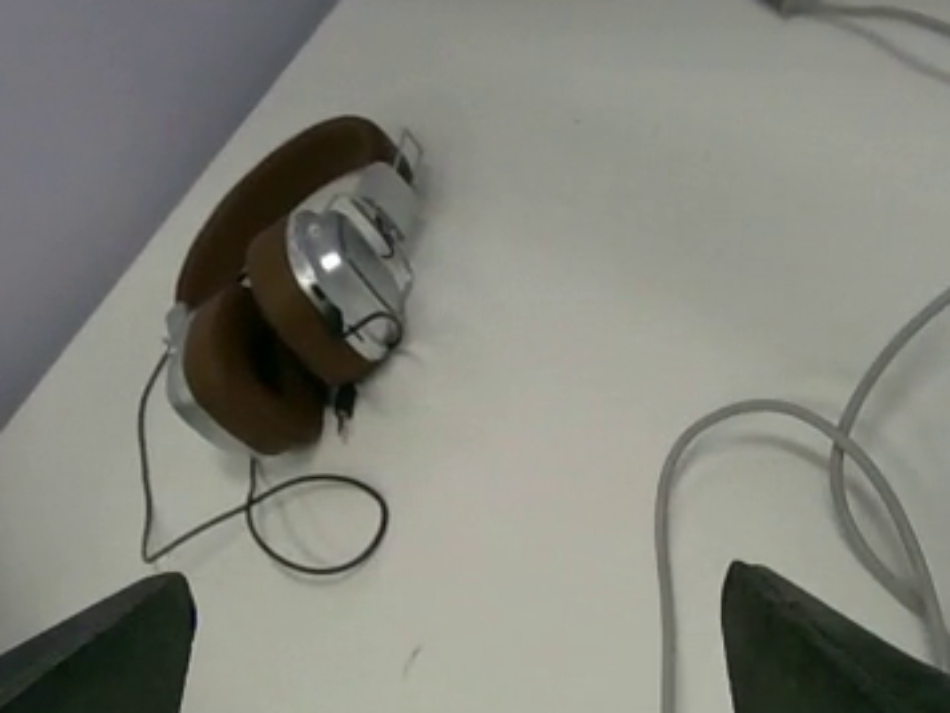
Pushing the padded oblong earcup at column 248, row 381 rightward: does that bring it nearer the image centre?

Yes.

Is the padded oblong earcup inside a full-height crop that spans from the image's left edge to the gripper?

Yes.

